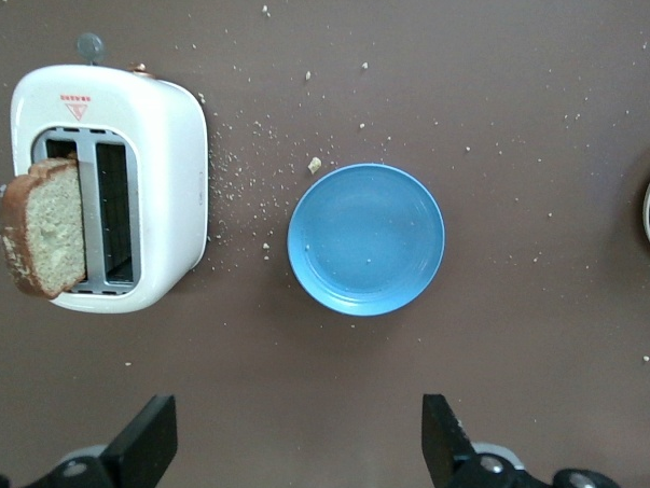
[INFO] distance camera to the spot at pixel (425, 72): 497 millimetres
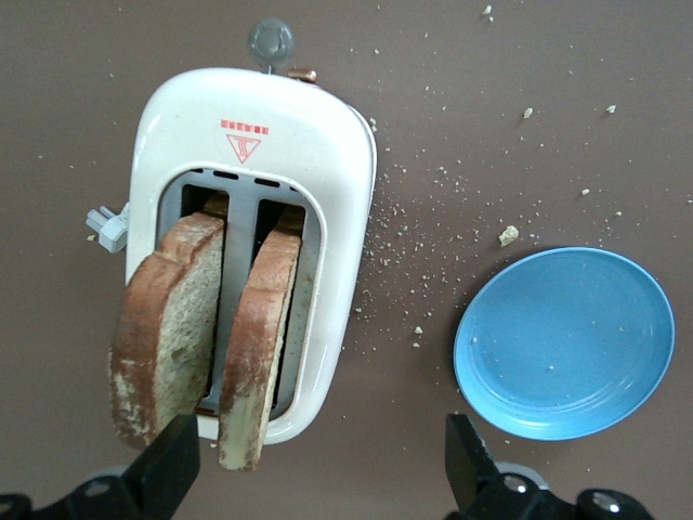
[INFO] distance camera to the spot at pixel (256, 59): 217 millimetres
